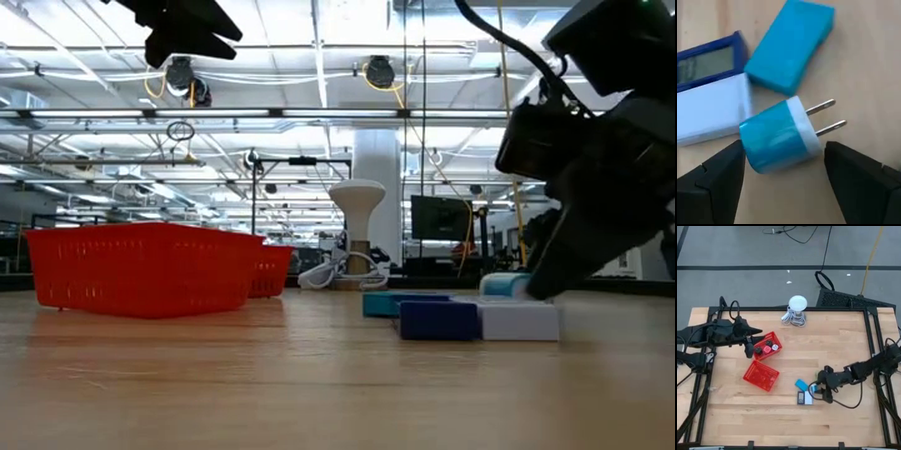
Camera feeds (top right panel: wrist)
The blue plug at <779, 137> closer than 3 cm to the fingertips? Yes
